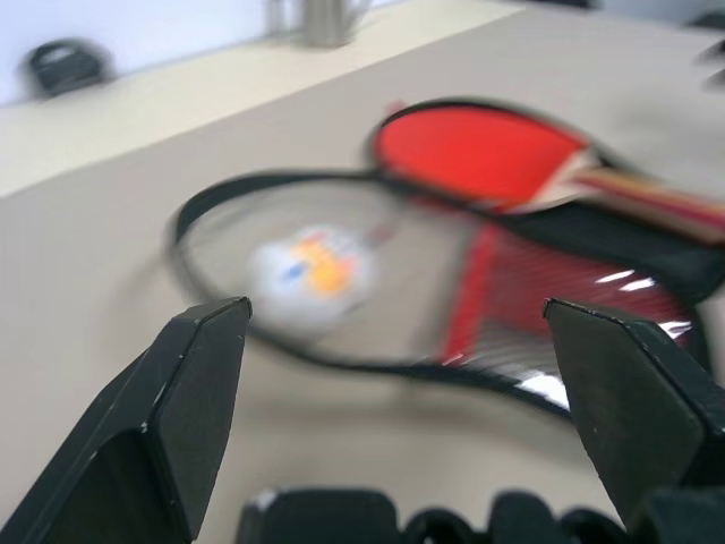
Question: Camera distance of pixel (583, 392) in inches?
Answer: 3.4 inches

Question: Say the depth of pixel (580, 417). [inches]
Answer: 3.5 inches

Question: From pixel (230, 288), how far is pixel (537, 128) in inches?
Answer: 11.5 inches

Question: What's the camera's distance to pixel (537, 128) in inches?
Answer: 15.1 inches

Question: Am I right that pixel (230, 288) is closer to the camera than pixel (593, 452), or not?
Answer: no

Question: closest to cam between pixel (297, 93) and pixel (688, 323)?
Answer: pixel (688, 323)

Question: Judging from the image, how far is pixel (297, 93) from pixel (580, 417) in inches?
Answer: 18.1 inches

